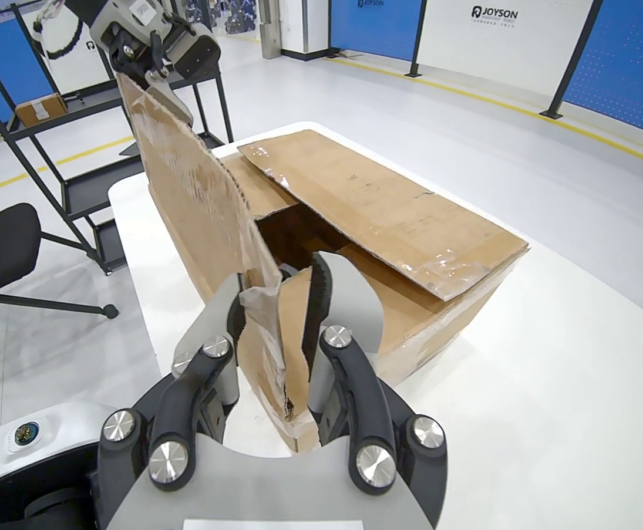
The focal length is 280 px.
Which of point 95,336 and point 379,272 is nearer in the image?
point 379,272

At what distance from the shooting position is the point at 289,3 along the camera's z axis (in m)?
3.290

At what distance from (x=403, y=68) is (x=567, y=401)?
3.738m

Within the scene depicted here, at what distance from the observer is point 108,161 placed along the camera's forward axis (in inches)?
79.11

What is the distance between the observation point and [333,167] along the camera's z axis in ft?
1.092

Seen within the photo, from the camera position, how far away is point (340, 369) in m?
0.079

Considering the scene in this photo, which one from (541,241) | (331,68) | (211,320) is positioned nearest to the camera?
(211,320)

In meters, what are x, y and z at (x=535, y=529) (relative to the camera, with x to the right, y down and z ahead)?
(0.194, 0.235, 0.240)

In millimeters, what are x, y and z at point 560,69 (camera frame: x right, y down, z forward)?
(1844, -1498, 2215)

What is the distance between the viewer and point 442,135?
217.8cm

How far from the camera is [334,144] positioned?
37.6 cm

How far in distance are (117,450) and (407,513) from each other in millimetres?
64

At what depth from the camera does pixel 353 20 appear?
322.1 centimetres

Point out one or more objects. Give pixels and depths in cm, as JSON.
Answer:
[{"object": "small carton", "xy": [37, 110], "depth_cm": 81.2}]

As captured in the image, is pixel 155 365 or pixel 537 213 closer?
pixel 155 365

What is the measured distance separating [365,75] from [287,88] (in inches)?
35.97

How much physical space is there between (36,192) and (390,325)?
2627mm

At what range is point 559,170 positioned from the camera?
1.842 meters
